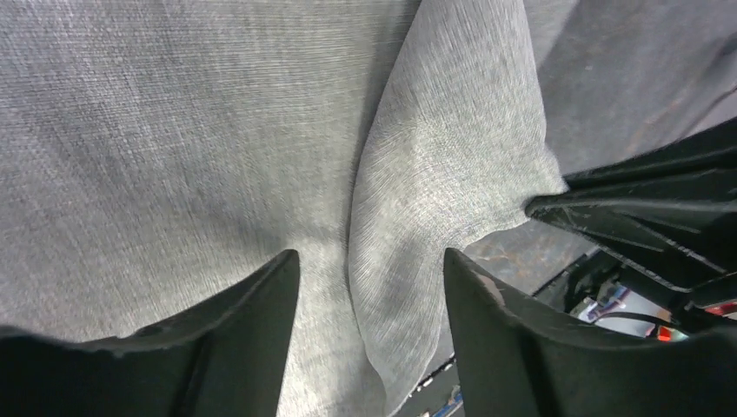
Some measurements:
**Question:** side-to-side offset of the cloth near (188,108) from fingertips
Measure in millimetres. Leave out the unit. Use signs: + is right.
**Answer:** -56

**Question:** What forward advance puts the fingertips level with the cloth near (188,108)? Measure in millimetres. Leave out the unit.
**Answer:** 19

